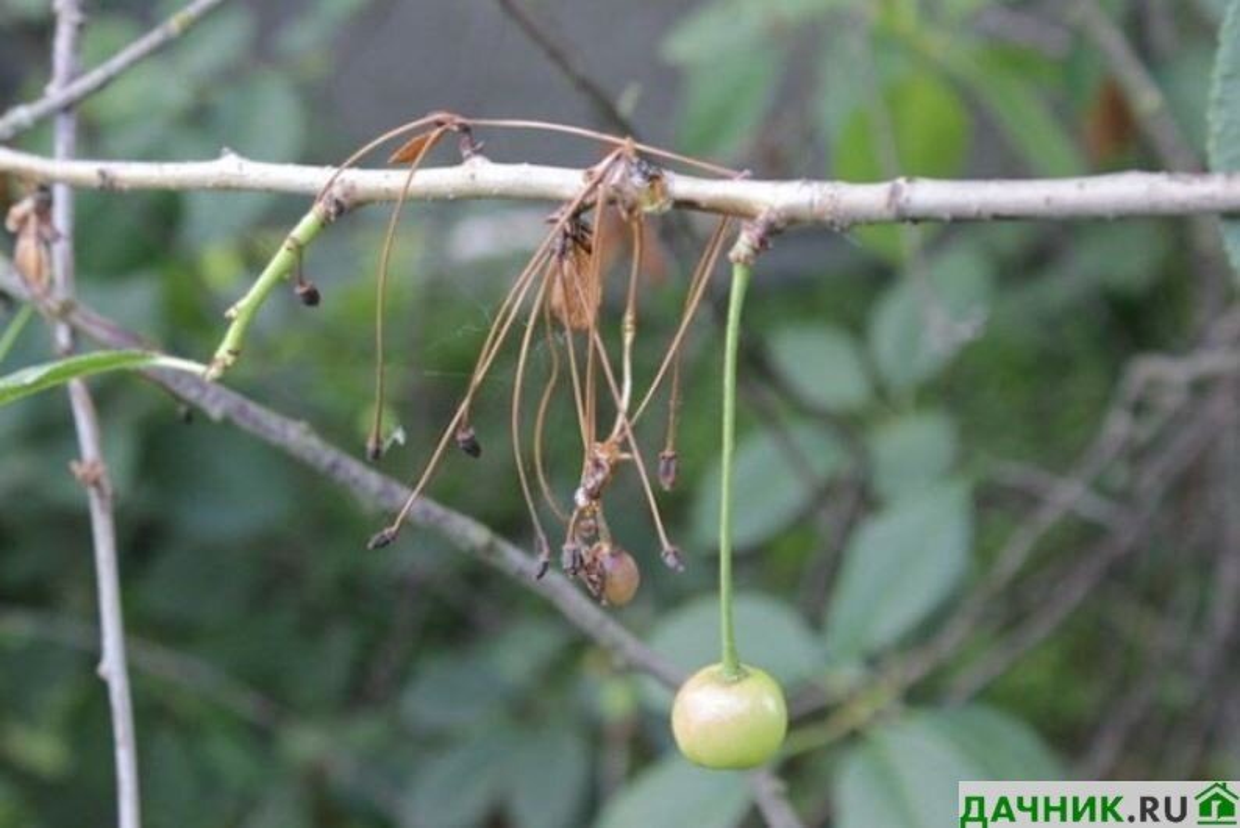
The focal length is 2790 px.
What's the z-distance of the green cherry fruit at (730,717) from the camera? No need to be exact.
Its depth is about 31 centimetres.

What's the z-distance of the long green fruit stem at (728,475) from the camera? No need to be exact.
Its depth is about 31 centimetres.

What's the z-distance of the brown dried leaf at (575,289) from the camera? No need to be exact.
Its depth is about 32 centimetres.

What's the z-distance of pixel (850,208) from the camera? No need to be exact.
Its depth is about 29 centimetres.

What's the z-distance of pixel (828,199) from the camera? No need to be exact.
Its depth is about 30 centimetres.

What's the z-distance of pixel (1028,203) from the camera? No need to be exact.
Its depth is about 29 centimetres.

